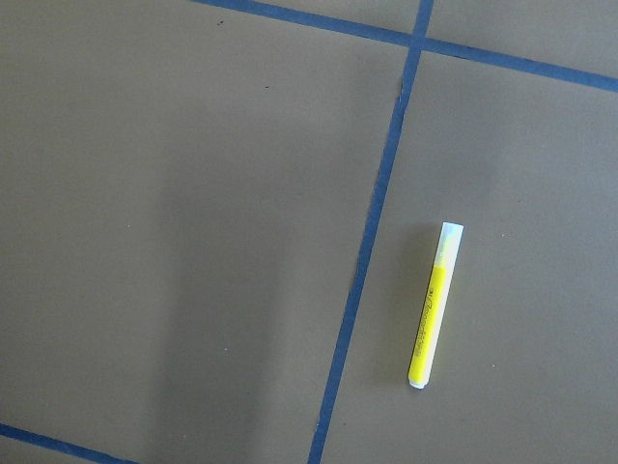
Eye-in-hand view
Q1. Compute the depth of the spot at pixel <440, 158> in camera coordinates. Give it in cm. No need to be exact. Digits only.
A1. 36

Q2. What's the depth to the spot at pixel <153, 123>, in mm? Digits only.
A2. 371

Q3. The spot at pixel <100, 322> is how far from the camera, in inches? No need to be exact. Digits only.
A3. 15

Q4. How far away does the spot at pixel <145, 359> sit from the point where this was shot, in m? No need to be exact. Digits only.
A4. 0.38

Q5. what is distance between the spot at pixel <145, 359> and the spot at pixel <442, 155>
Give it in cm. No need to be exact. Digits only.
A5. 30

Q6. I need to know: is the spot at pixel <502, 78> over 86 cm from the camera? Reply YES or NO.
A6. NO

